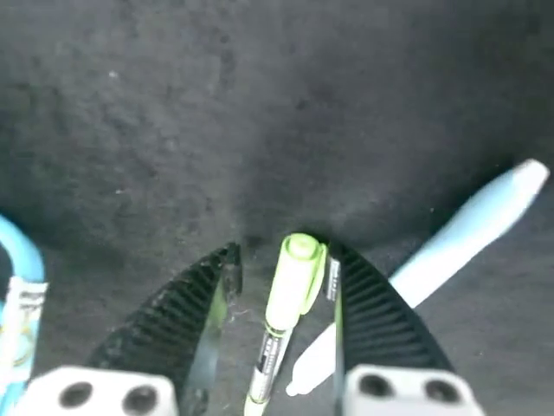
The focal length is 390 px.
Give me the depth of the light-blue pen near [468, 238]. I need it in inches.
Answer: 4.4in.
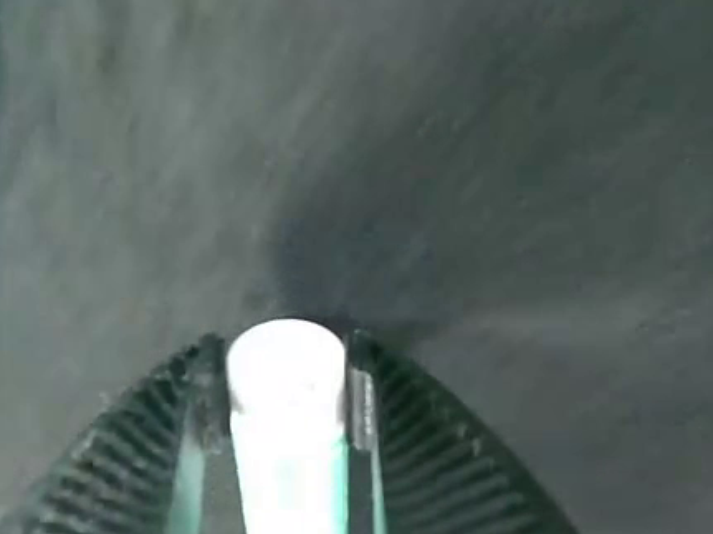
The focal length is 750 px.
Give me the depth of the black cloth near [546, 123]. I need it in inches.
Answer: 4.2in.
